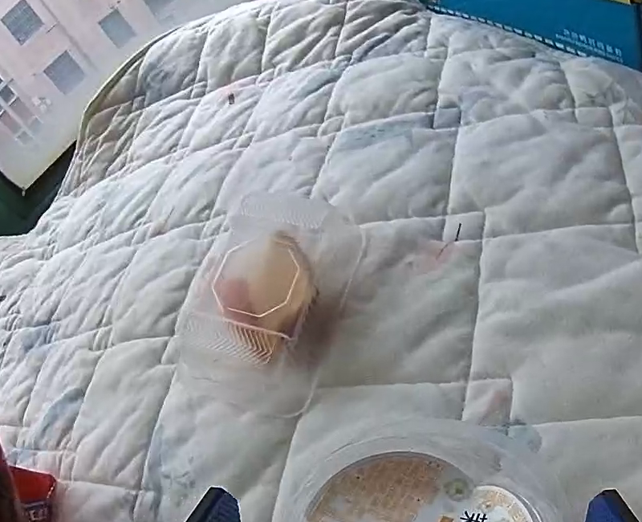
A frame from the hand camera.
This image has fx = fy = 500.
1. Does the camera see the point at (39,349) from a shorter distance than the point at (561,93)? (Y/N)
N
2. Does the camera see the point at (247,396) from a shorter distance than the point at (430,399)? (Y/N)
N
3. Does the camera see the point at (168,143) from a shorter distance than the point at (293,360)? (Y/N)
N
4. Along the viewing direction, how far away is the point at (271,43)?
Around 39.4 centimeters
